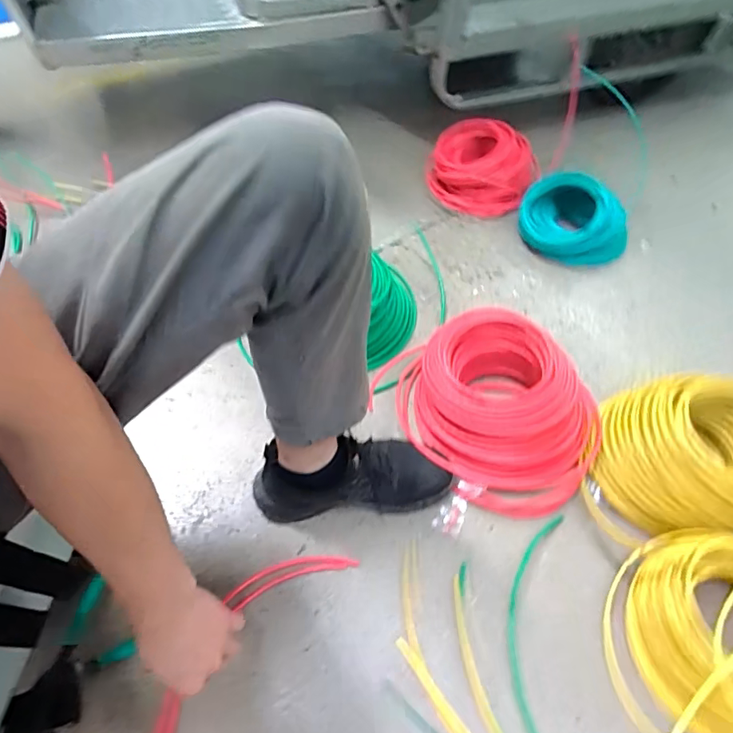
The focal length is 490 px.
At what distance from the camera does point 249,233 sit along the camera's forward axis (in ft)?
1.04

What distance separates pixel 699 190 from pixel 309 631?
1251mm

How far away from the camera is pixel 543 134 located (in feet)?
4.17

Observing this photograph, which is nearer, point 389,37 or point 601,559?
point 601,559

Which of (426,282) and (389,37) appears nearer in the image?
(426,282)

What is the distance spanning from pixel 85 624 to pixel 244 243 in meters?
0.50

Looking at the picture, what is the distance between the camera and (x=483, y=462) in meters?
0.71

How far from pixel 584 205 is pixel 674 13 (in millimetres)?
631

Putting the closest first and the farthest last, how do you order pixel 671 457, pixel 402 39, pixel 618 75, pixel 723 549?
pixel 723 549 → pixel 671 457 → pixel 402 39 → pixel 618 75

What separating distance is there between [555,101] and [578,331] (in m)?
0.68

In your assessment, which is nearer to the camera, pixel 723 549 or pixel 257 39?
pixel 723 549

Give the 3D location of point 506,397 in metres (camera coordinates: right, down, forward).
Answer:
(0.195, 0.043, 0.678)

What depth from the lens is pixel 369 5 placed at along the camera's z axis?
1084 mm

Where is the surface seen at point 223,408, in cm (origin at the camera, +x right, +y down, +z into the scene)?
(-22.8, 6.7, 77.9)

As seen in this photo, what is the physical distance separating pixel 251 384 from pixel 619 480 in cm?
57.0

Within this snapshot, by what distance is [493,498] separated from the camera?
0.70m

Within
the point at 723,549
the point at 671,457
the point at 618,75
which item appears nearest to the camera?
the point at 723,549

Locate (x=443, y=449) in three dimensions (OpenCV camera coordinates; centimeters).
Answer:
(11.4, 12.3, 72.4)

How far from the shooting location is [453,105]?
1.19 meters

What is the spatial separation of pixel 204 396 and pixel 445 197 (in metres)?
0.68

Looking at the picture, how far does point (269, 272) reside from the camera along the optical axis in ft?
1.11

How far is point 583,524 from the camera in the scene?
2.236 feet

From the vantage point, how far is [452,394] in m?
0.69
